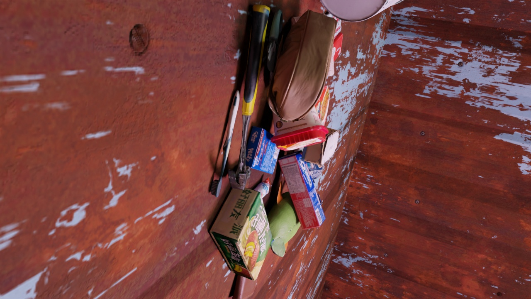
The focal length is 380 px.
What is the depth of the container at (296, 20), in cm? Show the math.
Opposite edges: (293, 16), (333, 74)
True size ≈ 15.4 cm
Size in pixels = √((333 − 293)² + (74 − 16)²) = 70 px
Distance = focal length × true size ÷ size in pixels = 380 × 15.4 ÷ 70 = 83.6 cm
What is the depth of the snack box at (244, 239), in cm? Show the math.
Opposite edges: (245, 188), (245, 277)
True size ≈ 19.3 cm
Size in pixels = 277 − 188 = 89 px
Distance = focal length × true size ÷ size in pixels = 380 × 19.3 ÷ 89 = 82.4 cm
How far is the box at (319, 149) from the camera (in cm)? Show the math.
Opposite edges: (304, 160), (339, 132)
True size ≈ 12.1 cm
Size in pixels = √((339 − 304)² + (160 − 132)²) = 45 px
Distance = focal length × true size ÷ size in pixels = 380 × 12.1 ÷ 45 = 102.2 cm
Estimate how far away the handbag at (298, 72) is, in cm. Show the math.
Opposite edges: (316, 12), (288, 121)
True size ≈ 20.7 cm
Size in pixels = √((316 − 288)² + (121 − 12)²) = 113 px
Distance = focal length × true size ÷ size in pixels = 380 × 20.7 ÷ 113 = 69.6 cm
